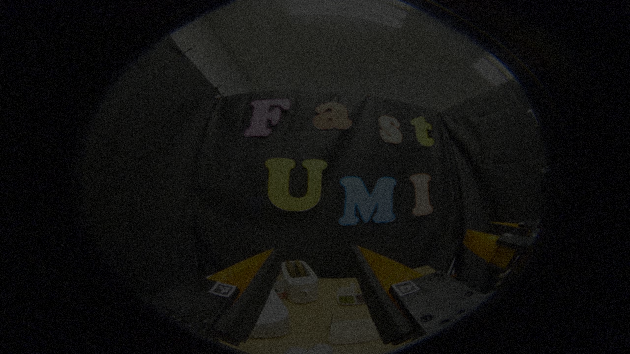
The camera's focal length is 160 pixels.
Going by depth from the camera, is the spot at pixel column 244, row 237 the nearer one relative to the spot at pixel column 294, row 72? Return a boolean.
True

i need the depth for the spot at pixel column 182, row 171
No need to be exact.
Roughly 73 cm.

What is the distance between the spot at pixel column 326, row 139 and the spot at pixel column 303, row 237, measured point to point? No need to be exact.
Best guess: 70 cm.

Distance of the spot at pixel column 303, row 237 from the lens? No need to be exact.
Approximately 87 cm.

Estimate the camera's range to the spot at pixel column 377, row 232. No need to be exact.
It's 88 cm away.

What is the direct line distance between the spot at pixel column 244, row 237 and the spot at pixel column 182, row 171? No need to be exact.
Around 62 cm, point to point.

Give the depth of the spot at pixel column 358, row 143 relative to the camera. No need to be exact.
Depth: 96 cm.

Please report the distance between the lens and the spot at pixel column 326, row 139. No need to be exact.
The camera is 96 cm from the spot at pixel column 326, row 139.

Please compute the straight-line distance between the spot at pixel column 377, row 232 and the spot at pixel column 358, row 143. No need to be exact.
66 cm

